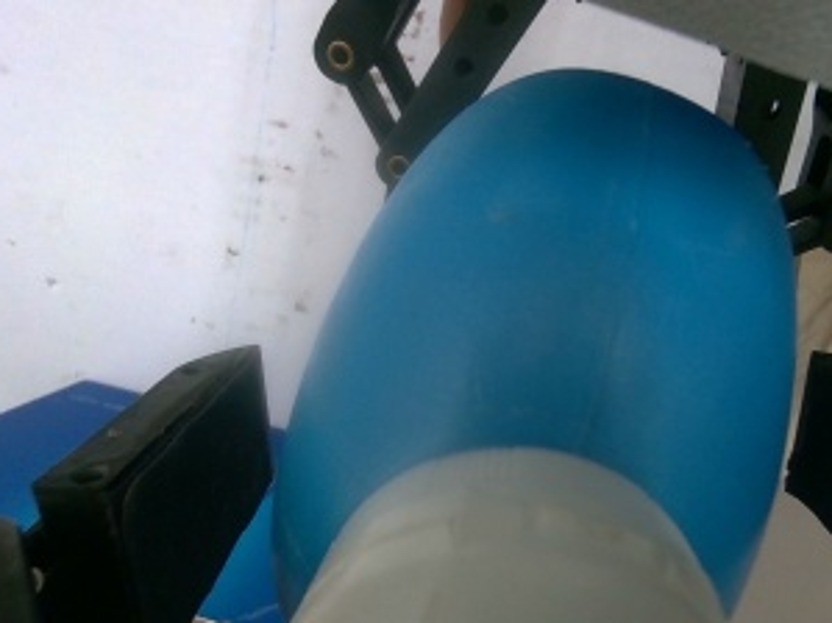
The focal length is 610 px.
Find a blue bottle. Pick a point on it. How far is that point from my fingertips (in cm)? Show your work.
Where the fingertips would meet: at (520, 374), depth ≈ 11.4 cm
Blue bottle: at (563, 312), depth ≈ 7.0 cm
Forward = object depth - fingertip depth = 7.0 - 11.4 = -4.4 cm
Right of the fingertips ≈ 0.1 cm
Down from the fingertips ≈ -1.0 cm
Distance = √(forward² + right² + down²) = √((-4.4)² + 0.1² + (-1.0)²) = 4.5 cm
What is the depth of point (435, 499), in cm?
5.9
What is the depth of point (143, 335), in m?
0.372
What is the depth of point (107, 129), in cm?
34.3
